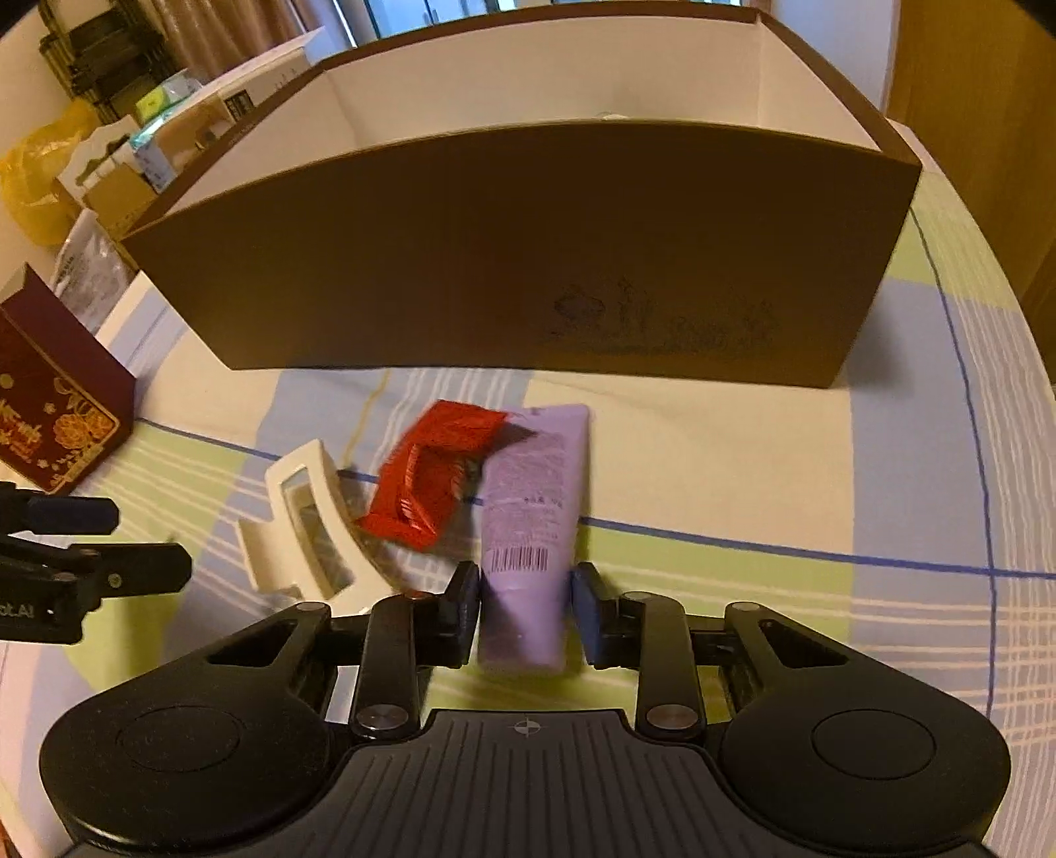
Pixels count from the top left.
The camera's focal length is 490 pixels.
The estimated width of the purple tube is 1 in.
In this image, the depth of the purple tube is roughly 7 in.
